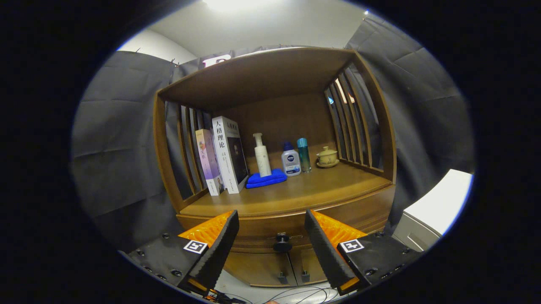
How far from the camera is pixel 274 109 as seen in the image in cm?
57.8

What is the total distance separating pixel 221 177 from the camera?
1.451 feet

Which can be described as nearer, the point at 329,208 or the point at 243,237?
the point at 329,208

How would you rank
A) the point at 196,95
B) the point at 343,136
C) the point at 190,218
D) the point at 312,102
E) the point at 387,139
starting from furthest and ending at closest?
1. the point at 312,102
2. the point at 343,136
3. the point at 196,95
4. the point at 190,218
5. the point at 387,139

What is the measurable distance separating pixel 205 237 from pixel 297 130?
56.3 centimetres

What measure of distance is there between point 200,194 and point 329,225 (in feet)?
1.363

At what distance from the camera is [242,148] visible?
23.38 inches

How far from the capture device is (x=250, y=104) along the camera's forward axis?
22.84 inches

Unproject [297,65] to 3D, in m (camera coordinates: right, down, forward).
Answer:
(0.067, -0.294, 0.300)

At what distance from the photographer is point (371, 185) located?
0.251 metres

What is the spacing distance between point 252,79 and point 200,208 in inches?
17.44

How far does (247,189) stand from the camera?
1.380ft

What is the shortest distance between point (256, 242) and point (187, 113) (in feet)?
1.636

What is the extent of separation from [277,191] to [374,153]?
99.6 centimetres

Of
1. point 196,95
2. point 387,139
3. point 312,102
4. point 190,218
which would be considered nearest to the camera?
point 387,139

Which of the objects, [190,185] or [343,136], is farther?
[343,136]

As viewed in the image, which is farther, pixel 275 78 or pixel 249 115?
pixel 249 115

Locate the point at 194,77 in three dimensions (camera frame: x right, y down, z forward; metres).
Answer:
(-0.200, -0.231, 0.250)

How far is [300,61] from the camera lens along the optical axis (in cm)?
27.8

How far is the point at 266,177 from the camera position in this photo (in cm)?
44.1

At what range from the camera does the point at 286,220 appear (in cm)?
24.7

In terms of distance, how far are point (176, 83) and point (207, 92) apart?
0.412 feet

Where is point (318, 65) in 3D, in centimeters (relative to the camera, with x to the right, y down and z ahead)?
(13.0, -30.7, 30.1)
